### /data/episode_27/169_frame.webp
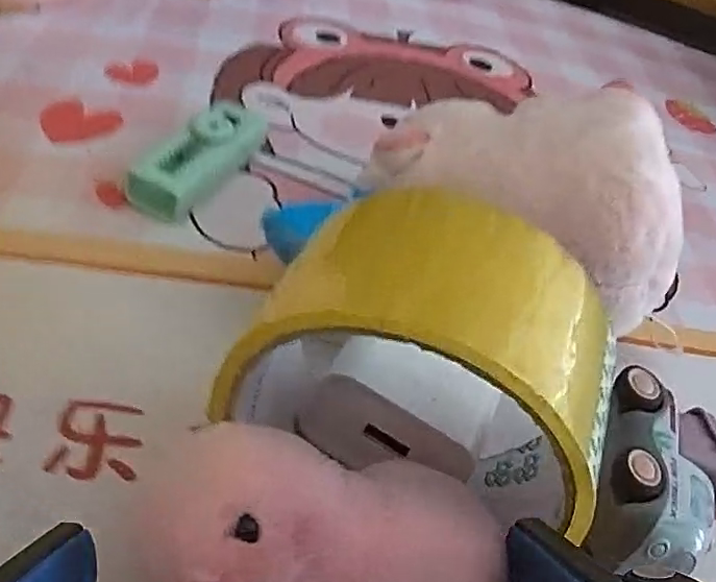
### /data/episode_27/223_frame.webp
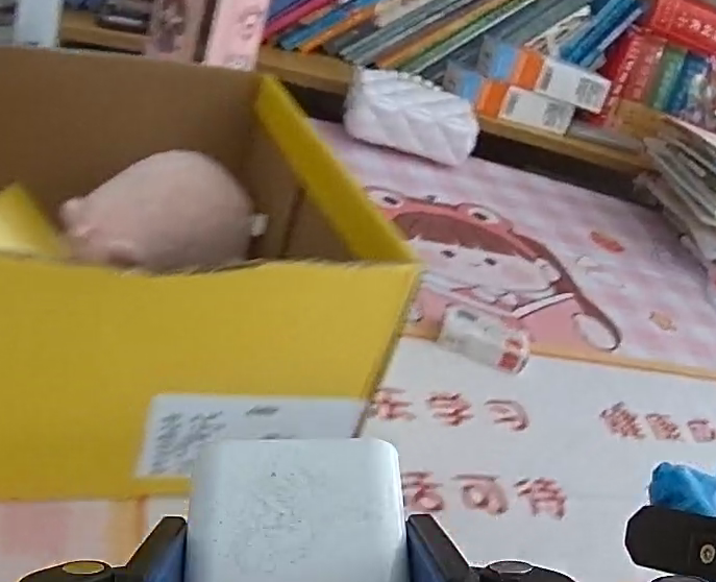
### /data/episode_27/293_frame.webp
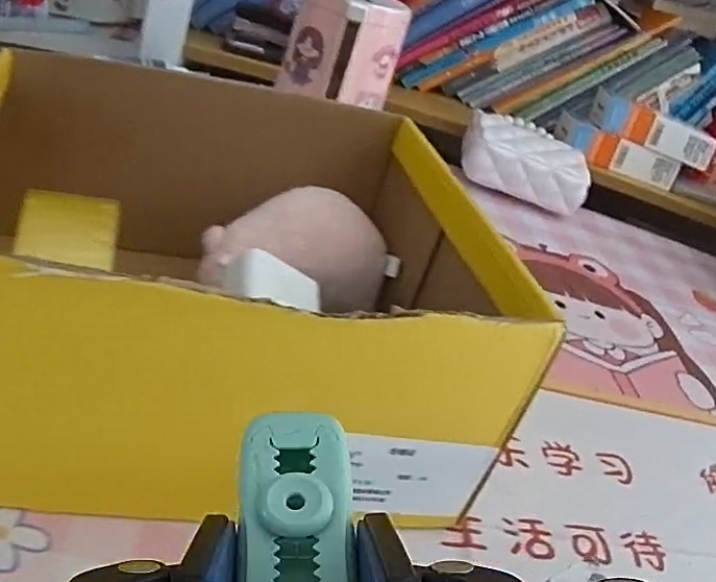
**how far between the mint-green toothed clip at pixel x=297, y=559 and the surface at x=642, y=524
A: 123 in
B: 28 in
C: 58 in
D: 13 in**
D

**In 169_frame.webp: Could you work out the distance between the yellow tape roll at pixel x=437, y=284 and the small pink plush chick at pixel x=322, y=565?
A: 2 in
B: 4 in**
A

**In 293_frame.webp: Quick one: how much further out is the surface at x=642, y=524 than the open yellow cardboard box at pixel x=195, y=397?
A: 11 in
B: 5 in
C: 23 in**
B

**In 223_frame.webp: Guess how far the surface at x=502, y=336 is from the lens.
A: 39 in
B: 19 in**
B

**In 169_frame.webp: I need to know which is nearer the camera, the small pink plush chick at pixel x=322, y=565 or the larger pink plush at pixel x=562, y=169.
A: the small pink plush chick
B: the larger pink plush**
A

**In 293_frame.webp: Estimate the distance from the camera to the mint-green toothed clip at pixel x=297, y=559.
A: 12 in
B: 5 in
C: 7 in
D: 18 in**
B

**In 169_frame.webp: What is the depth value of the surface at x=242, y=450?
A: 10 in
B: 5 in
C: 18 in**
B

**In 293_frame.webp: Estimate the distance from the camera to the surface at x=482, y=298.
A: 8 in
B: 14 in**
B

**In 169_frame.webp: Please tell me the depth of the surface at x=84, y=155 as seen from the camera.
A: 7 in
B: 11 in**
B

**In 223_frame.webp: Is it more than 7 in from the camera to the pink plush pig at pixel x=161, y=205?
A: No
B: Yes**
B

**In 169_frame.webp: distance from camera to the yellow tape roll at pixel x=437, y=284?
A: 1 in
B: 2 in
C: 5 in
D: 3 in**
C

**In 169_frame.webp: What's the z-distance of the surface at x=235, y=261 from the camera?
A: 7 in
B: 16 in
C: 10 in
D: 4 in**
C

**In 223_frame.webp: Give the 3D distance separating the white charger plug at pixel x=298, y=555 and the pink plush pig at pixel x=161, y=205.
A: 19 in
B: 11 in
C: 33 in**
B

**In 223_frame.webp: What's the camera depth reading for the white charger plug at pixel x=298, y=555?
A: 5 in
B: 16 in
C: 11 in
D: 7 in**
A

